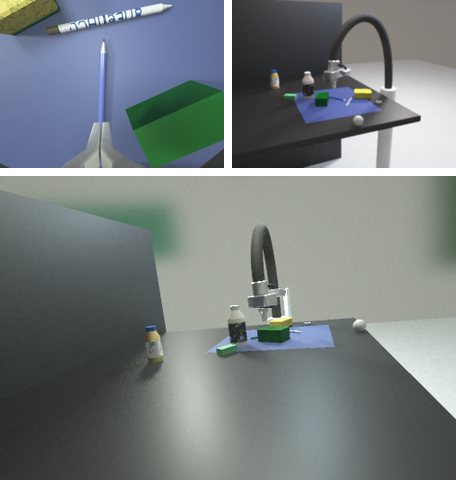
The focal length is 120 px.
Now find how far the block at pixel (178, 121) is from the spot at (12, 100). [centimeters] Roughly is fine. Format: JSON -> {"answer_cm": 19}
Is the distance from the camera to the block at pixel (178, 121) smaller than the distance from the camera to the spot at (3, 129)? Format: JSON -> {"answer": true}
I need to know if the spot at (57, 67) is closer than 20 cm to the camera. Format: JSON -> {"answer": true}
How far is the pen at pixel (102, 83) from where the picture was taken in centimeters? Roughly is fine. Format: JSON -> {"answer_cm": 13}
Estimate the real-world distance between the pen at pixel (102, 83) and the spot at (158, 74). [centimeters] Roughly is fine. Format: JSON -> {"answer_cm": 7}
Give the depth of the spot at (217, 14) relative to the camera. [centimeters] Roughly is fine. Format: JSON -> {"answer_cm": 13}
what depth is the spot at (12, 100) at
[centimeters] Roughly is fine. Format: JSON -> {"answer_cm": 14}
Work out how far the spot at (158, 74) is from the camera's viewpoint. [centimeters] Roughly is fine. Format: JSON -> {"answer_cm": 14}
